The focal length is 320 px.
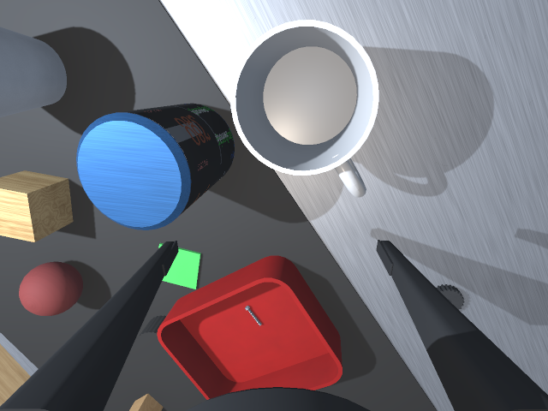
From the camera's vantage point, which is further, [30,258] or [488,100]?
[30,258]

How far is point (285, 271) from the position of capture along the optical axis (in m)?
0.298

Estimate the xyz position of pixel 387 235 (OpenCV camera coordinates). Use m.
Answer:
(0.107, 0.028, 0.298)

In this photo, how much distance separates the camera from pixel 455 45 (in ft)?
0.779

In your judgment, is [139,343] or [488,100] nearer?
[488,100]

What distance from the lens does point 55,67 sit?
0.892 ft

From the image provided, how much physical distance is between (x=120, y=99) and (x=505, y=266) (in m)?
0.385

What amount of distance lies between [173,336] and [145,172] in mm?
230

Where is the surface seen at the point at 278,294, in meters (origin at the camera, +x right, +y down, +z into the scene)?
(0.005, 0.093, 0.333)

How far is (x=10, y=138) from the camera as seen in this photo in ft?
1.040

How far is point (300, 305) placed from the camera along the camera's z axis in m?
0.288

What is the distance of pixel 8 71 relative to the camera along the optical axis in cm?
22.5

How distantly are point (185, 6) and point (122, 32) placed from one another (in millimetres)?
59

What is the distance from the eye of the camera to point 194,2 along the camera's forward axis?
25.3cm

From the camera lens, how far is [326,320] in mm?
326

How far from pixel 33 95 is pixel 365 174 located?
0.283 metres

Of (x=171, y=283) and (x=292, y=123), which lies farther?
(x=171, y=283)
